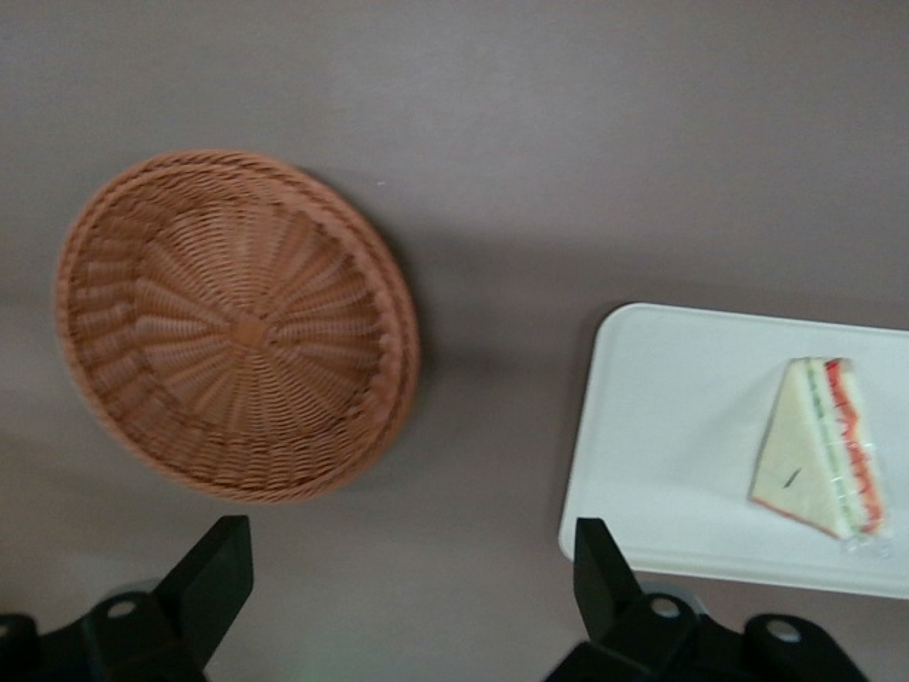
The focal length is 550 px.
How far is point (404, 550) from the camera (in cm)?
55.6
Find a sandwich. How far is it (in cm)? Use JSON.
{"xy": [824, 446], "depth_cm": 43.7}
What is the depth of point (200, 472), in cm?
48.5
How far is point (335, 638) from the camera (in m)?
0.597
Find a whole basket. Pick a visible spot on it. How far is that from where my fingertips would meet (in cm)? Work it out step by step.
Where the fingertips would meet: pixel (417, 525), depth ~ 16.3 cm
Whole basket: pixel (235, 343), depth ~ 47.7 cm
Ahead = object depth - fingertip depth = 47.7 - 16.3 = 31.4 cm
Right of the fingertips ~ -18.2 cm
Down from the fingertips ~ -5.7 cm
Distance = sqrt(ahead**2 + right**2 + down**2) = sqrt(31.4**2 + (-18.2)**2 + (-5.7)**2) = 36.7 cm
